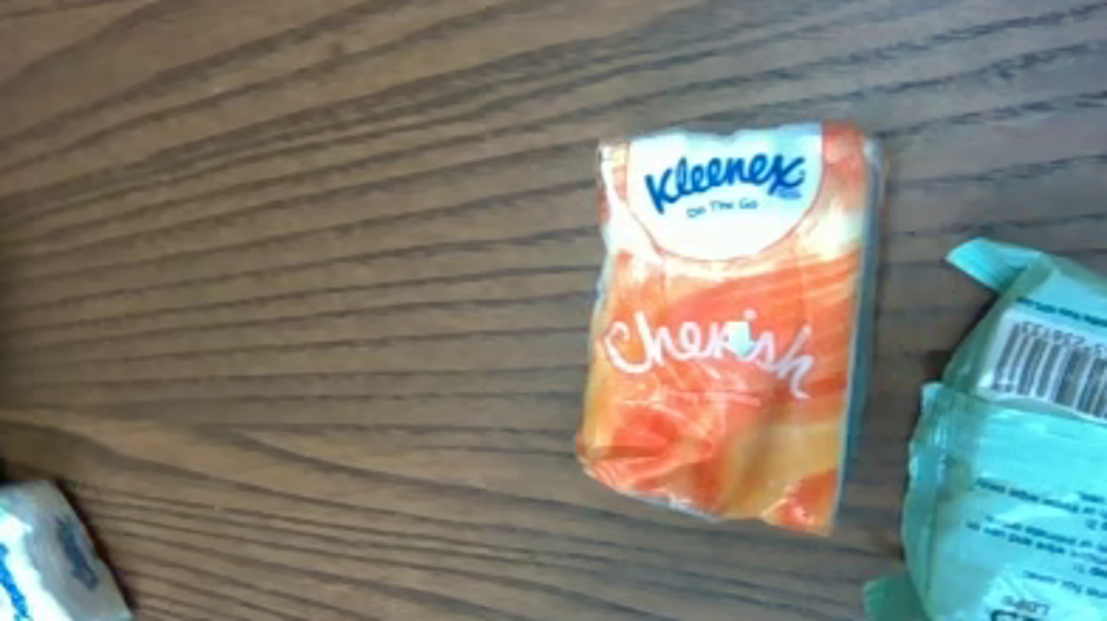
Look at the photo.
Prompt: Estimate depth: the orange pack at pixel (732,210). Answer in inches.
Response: 6.6 inches.

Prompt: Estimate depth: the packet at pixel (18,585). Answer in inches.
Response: 10.5 inches.

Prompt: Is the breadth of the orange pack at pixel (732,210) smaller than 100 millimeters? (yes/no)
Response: Yes.

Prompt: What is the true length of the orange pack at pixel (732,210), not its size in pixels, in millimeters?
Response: 74 millimeters.

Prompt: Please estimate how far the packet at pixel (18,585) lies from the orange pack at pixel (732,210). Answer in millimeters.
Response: 227 millimeters.

